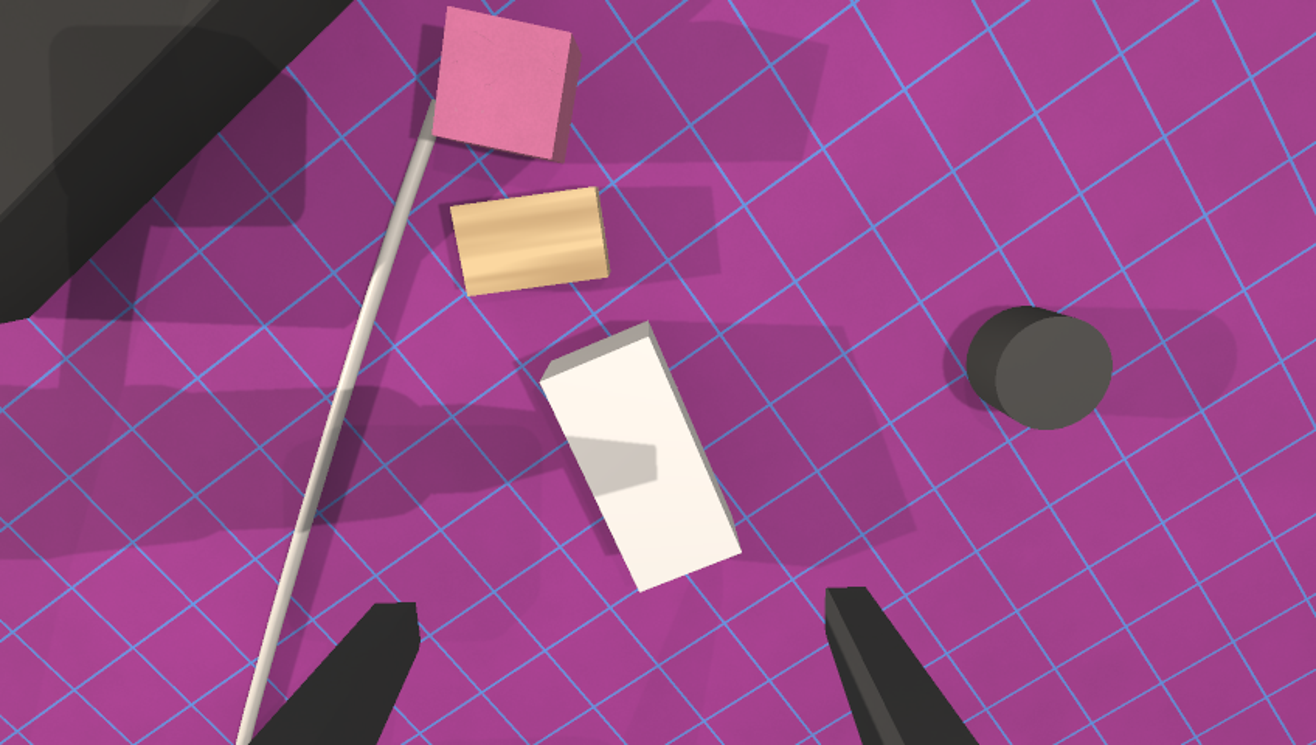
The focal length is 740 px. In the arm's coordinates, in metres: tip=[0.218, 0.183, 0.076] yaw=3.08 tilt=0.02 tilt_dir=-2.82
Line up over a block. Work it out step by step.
Block: pixel (641, 457)
Spot straight below the gripper: (629, 460)
Offset right in the picture ≈ 0.004 m
Offset up in the picture ≈ 0.001 m
Picture right, in the arm's axes = (cos(yaw), sin(yaw)) = (cos(3.08), sin(3.08)) = (-0.998, 0.062)
Picture up, in the arm's axes = (-sin(yaw), cos(yaw)) = (-0.062, -0.998)
Move = offset right · picture right + offset up · picture up = 0.004 · (-0.998, 0.062) + 0.001 · (-0.062, -0.998) = (-0.004, -0.001) m
Goal = tip + move = (0.218, 0.183) + (-0.004, -0.001) = (0.214, 0.182) m
Distance to move = √((-0.004)² + (-0.001)²) = 0.004 m
Already lined up (within 0.02 m)? 0.004 < 0.02, so yes
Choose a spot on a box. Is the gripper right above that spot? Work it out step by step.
Box: pixel (118, 114)
Spot straight below the gripper: (629, 460)
Offset right in the picture ≈ -0.120 m
Offset up in the picture ≈ 0.103 m
Picture right, in the arm's axes = (cos(yaw), sin(yaw)) = (cos(3.08), sin(3.08)) = (-0.998, 0.062)
Picture up, in the arm's axes = (-sin(yaw), cos(yaw)) = (-0.062, -0.998)
Move = offset right · picture right + offset up · picture up = -0.120 · (-0.998, 0.062) + 0.103 · (-0.062, -0.998) = (0.113, -0.110) m
Goal = tip + move = (0.218, 0.183) + (0.113, -0.110) = (0.331, 0.073) m
Distance to move = √(0.113² + (-0.110)²) = 0.158 m
Lined up (within 0.02 m)? 0.158 ≥ 0.02, so no
